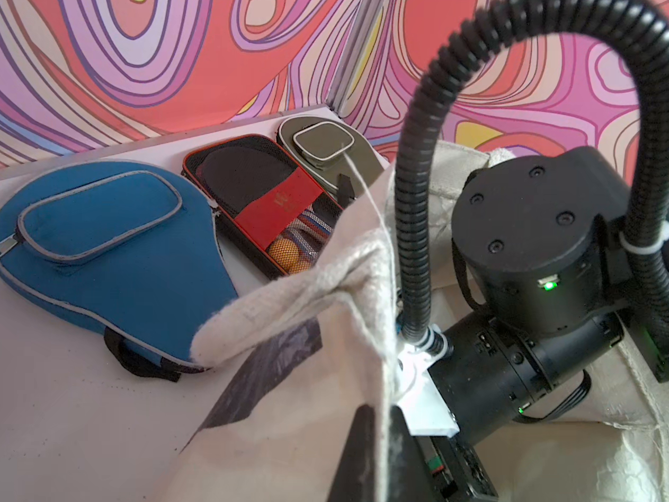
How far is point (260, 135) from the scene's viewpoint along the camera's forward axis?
0.62m

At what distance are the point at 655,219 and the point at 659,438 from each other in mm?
198

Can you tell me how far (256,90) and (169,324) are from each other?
47.1 centimetres

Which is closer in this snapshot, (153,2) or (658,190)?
(658,190)

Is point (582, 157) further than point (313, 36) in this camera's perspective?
No

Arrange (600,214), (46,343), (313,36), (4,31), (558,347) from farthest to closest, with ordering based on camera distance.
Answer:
(313,36), (4,31), (46,343), (558,347), (600,214)

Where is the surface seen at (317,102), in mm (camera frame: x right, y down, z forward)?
(-37, -338, 847)

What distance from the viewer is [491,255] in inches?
5.40

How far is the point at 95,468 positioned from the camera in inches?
12.61

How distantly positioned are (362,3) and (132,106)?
49.8 cm

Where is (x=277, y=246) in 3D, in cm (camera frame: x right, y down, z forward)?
(-7.4, -0.8, 49.6)

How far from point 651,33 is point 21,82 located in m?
0.57

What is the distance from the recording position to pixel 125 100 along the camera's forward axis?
53.2cm

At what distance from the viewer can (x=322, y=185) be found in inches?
25.30

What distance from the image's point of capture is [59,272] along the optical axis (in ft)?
1.25

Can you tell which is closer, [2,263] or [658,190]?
[658,190]

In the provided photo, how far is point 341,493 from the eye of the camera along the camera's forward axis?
0.210 feet

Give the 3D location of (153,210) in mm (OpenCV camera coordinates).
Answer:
(-212, -47, 449)

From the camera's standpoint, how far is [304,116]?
0.74 meters

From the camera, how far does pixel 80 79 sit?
18.64 inches

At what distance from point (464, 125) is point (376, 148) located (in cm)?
23.5

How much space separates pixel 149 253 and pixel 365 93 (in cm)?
61.7

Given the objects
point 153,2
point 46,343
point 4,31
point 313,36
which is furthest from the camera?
point 313,36
